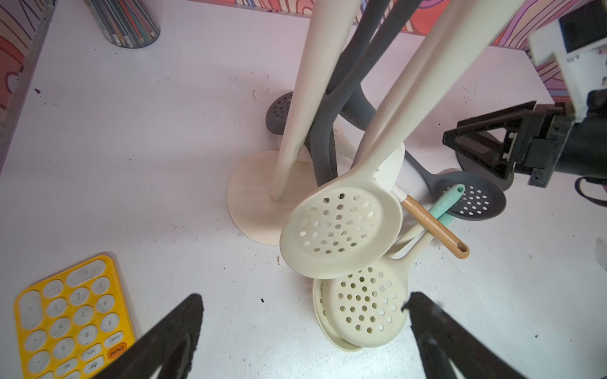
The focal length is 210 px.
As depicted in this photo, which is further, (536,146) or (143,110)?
(143,110)

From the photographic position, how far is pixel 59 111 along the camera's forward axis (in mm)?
292

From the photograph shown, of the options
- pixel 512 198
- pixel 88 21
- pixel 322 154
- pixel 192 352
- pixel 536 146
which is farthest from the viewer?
pixel 512 198

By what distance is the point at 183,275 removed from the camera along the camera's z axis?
0.263 m

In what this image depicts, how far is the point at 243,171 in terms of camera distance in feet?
1.054

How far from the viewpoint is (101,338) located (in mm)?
218

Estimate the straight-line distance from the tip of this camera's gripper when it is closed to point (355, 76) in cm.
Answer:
11.4

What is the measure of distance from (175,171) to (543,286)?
636 mm

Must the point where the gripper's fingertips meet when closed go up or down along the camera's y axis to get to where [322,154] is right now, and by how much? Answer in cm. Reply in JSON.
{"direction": "up", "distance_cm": 7.3}

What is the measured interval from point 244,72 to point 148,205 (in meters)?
0.260

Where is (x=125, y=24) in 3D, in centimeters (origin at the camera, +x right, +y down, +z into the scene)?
(-27.0, -22.8, 31.8)

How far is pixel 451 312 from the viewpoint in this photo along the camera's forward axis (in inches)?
12.70

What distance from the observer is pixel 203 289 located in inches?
10.33

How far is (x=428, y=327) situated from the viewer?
8.0 cm

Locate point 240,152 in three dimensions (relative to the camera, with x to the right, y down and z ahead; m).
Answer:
(-0.100, -0.049, 0.332)

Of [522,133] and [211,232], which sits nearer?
[522,133]

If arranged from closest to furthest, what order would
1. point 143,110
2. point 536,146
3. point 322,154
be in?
point 322,154, point 536,146, point 143,110

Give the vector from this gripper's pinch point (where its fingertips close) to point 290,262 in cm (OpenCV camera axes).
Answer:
(-1.2, 0.9, 8.1)

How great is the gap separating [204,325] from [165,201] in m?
0.156

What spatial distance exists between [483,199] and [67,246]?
0.586m

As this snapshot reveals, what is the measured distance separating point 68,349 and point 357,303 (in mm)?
297

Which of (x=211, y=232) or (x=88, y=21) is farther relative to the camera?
(x=88, y=21)

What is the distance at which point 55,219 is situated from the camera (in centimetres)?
25.2

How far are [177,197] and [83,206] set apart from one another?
10.3cm

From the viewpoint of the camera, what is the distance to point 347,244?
0.624 ft

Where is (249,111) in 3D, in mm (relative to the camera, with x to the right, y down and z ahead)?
(-94, -118, 360)

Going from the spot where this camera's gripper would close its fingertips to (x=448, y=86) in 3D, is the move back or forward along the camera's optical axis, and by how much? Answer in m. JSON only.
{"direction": "back", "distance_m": 0.020}
